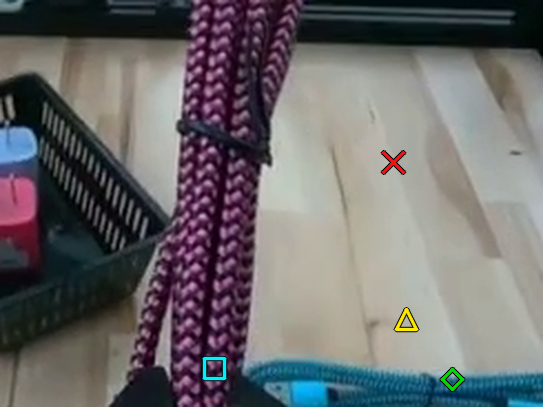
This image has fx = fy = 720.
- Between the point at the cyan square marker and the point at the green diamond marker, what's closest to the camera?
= point at the cyan square marker
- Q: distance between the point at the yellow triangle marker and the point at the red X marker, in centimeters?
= 12.9
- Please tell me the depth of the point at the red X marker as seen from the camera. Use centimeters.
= 48.9
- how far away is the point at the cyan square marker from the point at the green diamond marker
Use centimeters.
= 27.9
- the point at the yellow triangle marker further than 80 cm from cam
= no
